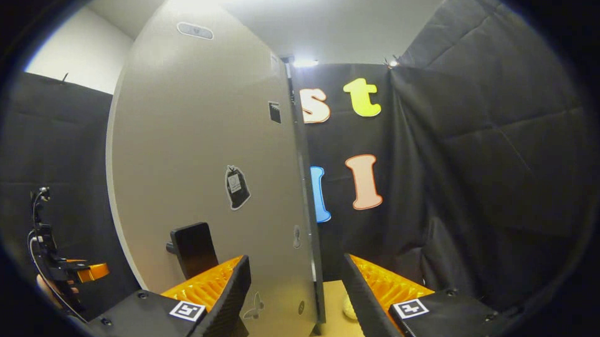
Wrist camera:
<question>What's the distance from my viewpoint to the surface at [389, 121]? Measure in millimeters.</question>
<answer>1054</answer>
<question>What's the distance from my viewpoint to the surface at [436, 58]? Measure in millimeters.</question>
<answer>595</answer>
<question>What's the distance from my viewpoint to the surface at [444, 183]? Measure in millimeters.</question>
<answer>738</answer>
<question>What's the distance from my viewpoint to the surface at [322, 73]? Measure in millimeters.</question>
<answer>1080</answer>
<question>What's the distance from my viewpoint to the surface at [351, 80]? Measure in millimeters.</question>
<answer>1084</answer>
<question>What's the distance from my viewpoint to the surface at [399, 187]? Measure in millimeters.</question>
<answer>988</answer>
